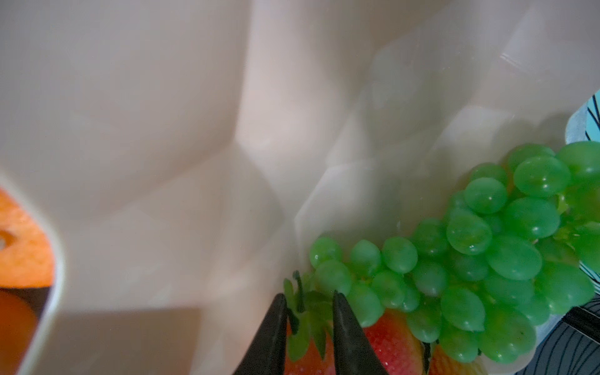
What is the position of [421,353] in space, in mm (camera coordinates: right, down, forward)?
(64, 90, 120)

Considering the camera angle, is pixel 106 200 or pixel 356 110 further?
pixel 356 110

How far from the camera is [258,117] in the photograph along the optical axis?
7.2cm

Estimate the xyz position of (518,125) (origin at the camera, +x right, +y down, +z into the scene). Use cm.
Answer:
(11.5, -3.0, 11.5)

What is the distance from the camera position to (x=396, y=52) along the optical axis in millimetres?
88

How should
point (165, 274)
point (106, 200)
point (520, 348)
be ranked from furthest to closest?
1. point (520, 348)
2. point (165, 274)
3. point (106, 200)

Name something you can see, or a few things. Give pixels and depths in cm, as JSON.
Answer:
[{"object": "red strawberry", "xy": [389, 334], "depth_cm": 11.7}]

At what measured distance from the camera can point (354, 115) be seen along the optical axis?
103mm

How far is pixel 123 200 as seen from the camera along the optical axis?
0.162 feet

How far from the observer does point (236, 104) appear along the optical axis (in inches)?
2.47

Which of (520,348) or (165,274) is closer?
(165,274)

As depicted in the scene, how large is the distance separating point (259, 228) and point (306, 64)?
6.9 cm

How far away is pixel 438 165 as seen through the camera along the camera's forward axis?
0.439 ft

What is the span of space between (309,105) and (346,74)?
0.019m

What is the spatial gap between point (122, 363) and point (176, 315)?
1.7cm

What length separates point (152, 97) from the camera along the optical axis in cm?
4.4

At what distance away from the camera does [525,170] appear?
103 millimetres
